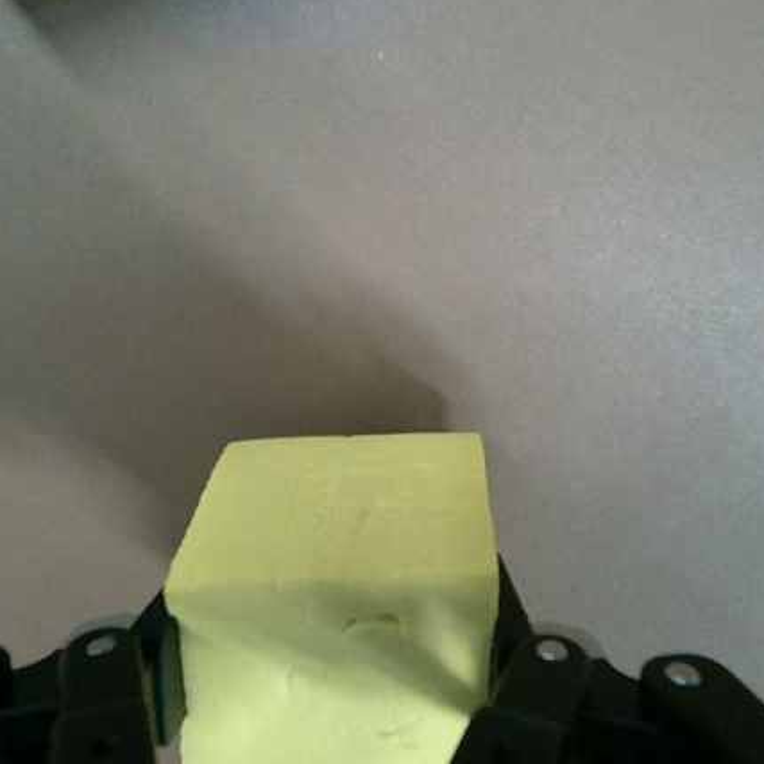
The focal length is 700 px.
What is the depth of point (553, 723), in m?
0.089
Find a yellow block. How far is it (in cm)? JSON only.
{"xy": [335, 580], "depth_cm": 11.7}
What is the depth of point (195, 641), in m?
0.120
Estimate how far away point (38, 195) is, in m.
0.171
